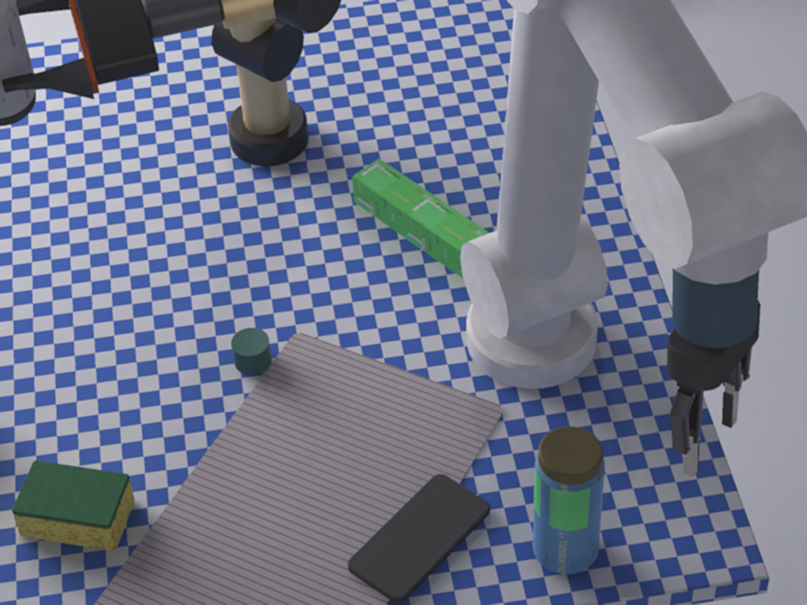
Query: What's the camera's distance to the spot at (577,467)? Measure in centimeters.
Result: The spot at (577,467) sits about 156 centimeters away.
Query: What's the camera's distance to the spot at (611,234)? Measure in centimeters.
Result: The spot at (611,234) sits about 197 centimeters away.
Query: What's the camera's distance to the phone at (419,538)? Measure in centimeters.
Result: The phone at (419,538) sits about 168 centimeters away.
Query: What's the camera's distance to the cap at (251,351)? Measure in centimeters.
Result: The cap at (251,351) sits about 182 centimeters away.
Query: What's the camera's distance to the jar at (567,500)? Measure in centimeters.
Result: The jar at (567,500) sits about 157 centimeters away.
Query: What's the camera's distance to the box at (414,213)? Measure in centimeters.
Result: The box at (414,213) sits about 194 centimeters away.
